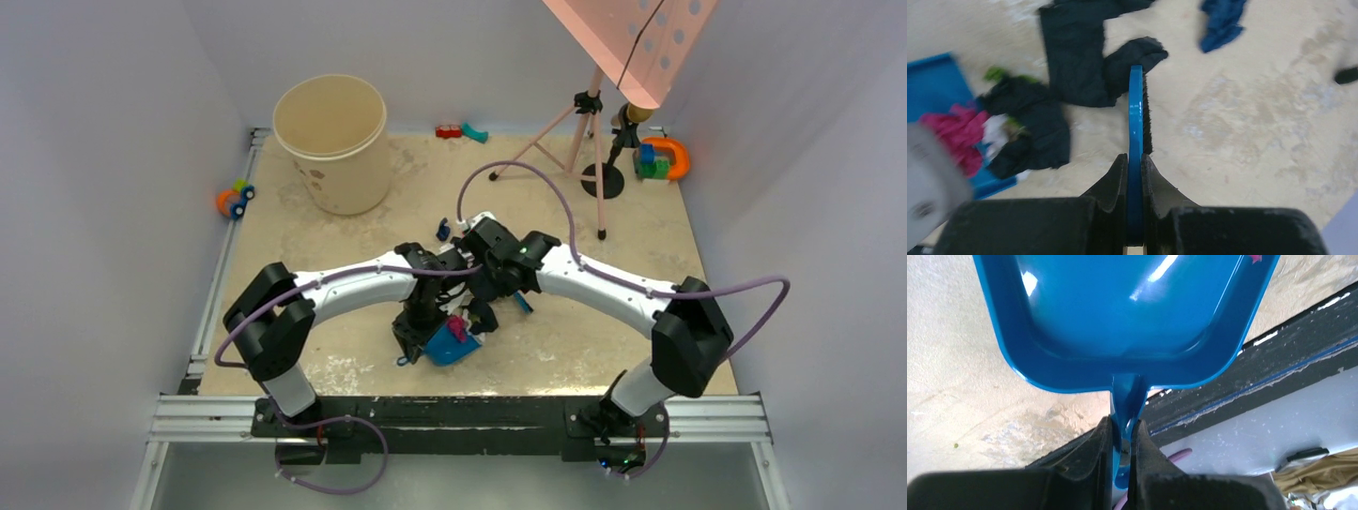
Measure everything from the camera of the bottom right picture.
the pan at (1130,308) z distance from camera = 0.126 metres
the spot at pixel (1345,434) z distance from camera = 0.411 metres
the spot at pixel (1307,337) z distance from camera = 0.180 metres
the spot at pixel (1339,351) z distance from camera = 0.196 metres
